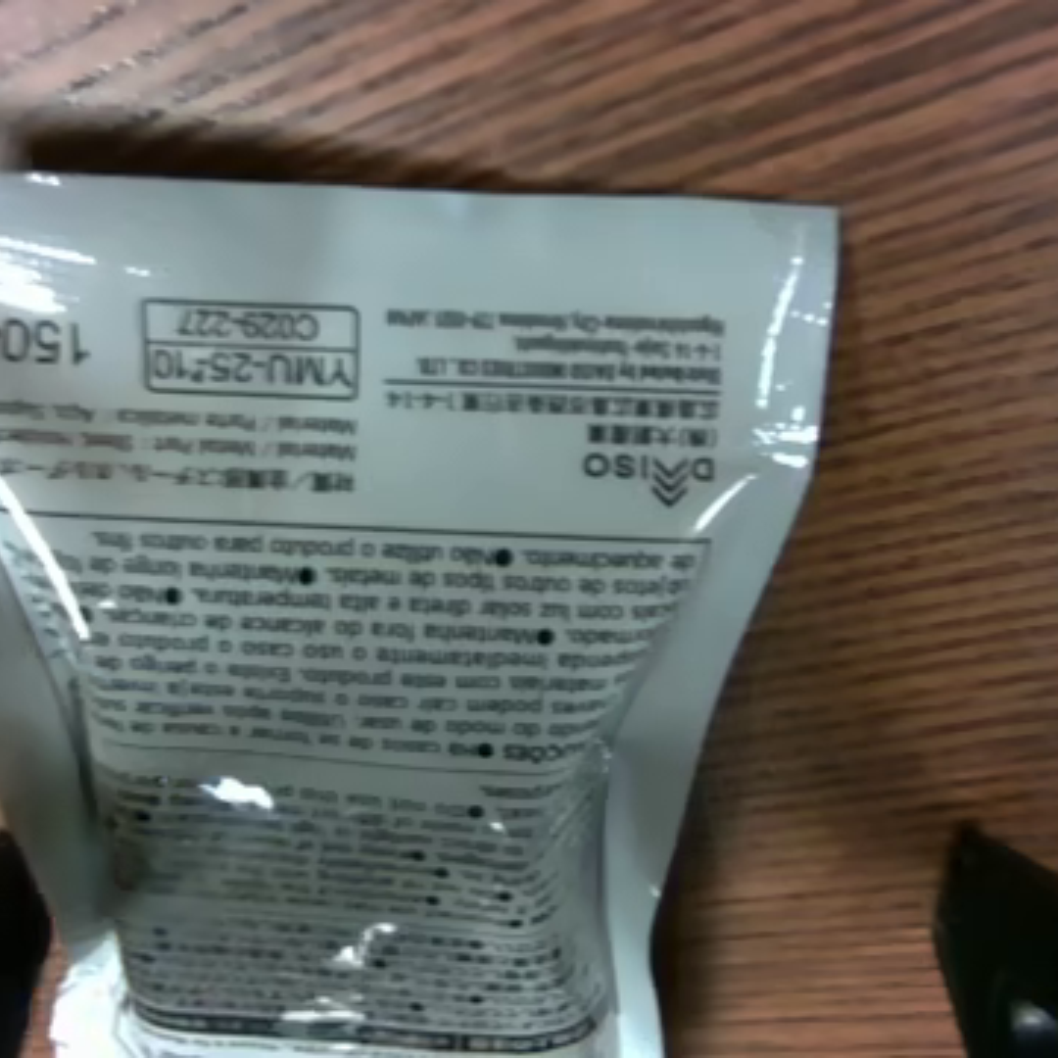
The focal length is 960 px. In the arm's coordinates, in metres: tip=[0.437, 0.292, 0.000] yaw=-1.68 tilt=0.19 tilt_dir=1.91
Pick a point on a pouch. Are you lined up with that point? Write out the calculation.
Pouch: at (357, 589)
Spot straight below the gripper: (491, 876)
Gap right in the picture ≈ -0.010 m
Gap up in the picture ≈ 0.037 m
Picture right, in the arm's axes = (cos(yaw), sin(yaw)) = (cos(-1.68), sin(-1.68)) = (-0.109, -0.994)
Picture up, in the arm's axes = (-sin(yaw), cos(yaw)) = (0.994, -0.109)
Move = gap right * picture right + gap up * picture up = -0.010 * (-0.109, -0.994) + 0.037 * (0.994, -0.109) = (0.038, 0.006) m
Goal = tip + move = (0.437, 0.292) + (0.038, 0.006) = (0.475, 0.298) m
Distance to move = sqrt(0.038^2 + 0.006^2) = 0.038 m
Lined up (within 0.02 m)? 0.038 >= 0.02, so no
